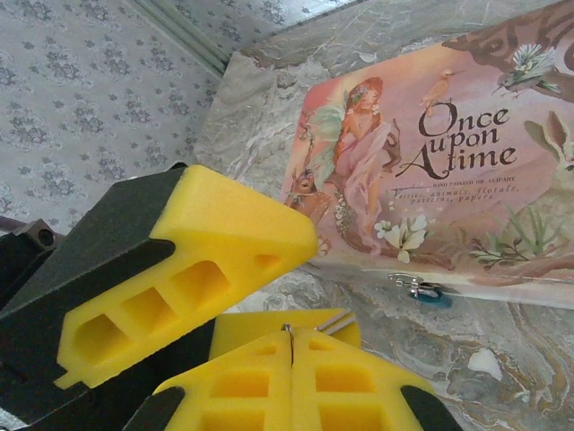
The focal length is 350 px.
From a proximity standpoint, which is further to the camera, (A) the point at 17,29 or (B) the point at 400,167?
(A) the point at 17,29

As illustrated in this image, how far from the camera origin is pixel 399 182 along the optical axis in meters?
0.245

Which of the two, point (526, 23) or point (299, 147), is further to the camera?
point (299, 147)

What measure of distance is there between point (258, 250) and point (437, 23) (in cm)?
41.3

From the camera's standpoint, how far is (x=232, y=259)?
7.8 centimetres

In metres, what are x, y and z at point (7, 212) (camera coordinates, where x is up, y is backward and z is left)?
(0.004, -0.511, 0.415)

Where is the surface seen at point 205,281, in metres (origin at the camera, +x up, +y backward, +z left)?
(-0.016, -0.087, 0.021)

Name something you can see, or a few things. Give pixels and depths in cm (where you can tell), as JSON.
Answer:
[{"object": "padlock", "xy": [431, 294], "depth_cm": 24.2}, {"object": "pink printed pouch", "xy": [448, 153], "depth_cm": 22.9}, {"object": "key", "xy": [333, 320]}]

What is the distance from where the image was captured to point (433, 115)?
246mm

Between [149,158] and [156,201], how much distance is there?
0.626 m

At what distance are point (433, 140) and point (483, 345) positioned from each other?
0.494 ft

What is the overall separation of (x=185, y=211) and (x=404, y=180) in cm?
19.7

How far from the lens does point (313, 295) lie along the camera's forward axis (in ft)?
1.178

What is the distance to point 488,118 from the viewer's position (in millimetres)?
220

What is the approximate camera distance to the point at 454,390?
25.1 centimetres

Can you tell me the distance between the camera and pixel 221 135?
1.956ft

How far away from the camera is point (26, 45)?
0.512m

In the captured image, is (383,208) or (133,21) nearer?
(383,208)
